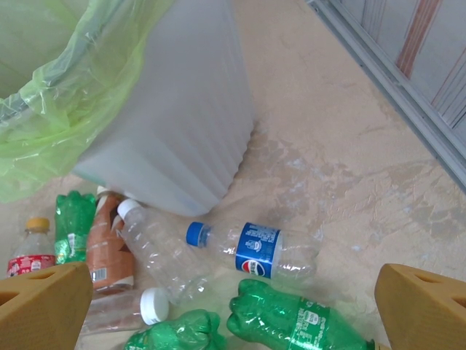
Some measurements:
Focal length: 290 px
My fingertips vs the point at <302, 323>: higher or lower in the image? The fingertips are higher in the image.
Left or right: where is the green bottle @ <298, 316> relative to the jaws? I'm going with right.
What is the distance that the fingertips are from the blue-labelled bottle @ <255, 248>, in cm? The blue-labelled bottle @ <255, 248> is 23.0 cm away.
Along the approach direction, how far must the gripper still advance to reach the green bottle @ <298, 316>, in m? Around 0.119 m to go.
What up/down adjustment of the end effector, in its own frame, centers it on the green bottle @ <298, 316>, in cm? Move 18.0 cm down.
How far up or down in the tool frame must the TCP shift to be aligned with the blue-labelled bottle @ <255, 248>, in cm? Shift 14.4 cm down.
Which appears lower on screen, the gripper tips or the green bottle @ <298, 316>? In the photo, the green bottle @ <298, 316> appears lower than the gripper tips.
